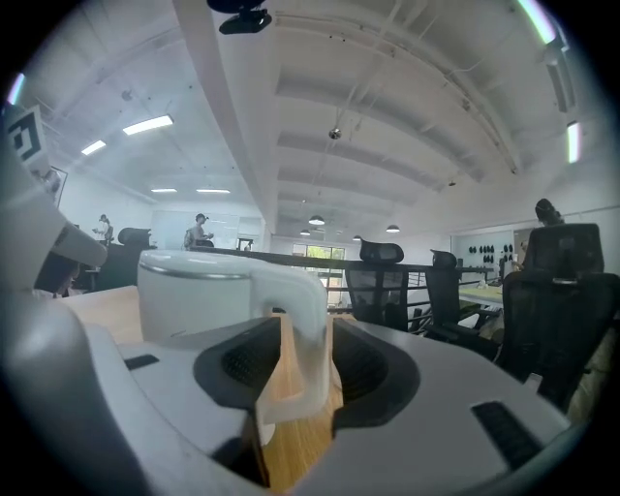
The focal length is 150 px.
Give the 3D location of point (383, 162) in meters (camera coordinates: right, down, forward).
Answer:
(1.996, -2.267, 3.457)

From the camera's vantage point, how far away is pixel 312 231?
6930mm

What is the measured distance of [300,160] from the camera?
3764 mm

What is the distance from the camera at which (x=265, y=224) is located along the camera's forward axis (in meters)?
5.587

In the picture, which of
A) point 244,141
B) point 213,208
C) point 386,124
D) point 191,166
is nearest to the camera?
point 244,141

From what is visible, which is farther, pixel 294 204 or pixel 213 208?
pixel 294 204

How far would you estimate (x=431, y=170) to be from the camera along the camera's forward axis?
3.221 metres

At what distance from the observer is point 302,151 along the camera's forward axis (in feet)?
11.143

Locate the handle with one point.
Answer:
(308, 325)

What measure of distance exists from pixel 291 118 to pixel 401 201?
490.4 centimetres

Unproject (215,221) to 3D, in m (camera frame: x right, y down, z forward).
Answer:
(-3.786, -0.923, 5.166)

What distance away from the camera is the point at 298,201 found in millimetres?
6082

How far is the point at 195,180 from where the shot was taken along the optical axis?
4.442 m

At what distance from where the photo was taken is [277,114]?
7.636 ft

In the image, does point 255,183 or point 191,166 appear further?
point 191,166

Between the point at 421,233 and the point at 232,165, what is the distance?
284.02 inches

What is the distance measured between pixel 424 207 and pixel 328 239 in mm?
4359

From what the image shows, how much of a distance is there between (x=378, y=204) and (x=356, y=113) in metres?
4.164
